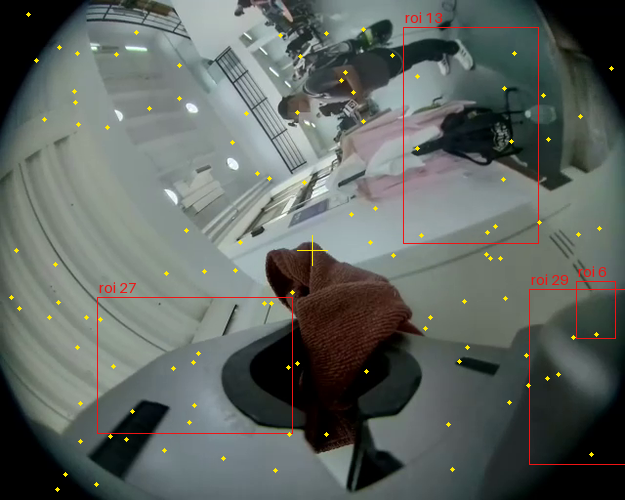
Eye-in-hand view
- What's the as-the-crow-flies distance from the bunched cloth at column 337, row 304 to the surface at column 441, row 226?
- 75.6 centimeters
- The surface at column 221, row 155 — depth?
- 372.7 centimeters
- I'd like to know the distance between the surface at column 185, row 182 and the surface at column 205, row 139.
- 175.1 centimeters
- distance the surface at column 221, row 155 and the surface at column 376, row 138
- 497.8 centimeters
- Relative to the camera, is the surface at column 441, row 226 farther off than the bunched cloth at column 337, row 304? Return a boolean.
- true
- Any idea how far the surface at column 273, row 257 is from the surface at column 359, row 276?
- 6.1 centimeters
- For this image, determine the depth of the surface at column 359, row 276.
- 10.0 centimeters
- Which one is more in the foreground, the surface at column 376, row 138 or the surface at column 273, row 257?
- the surface at column 273, row 257
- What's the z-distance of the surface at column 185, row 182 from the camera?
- 279.5 centimeters
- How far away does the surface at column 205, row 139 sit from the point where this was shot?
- 326.3 centimeters
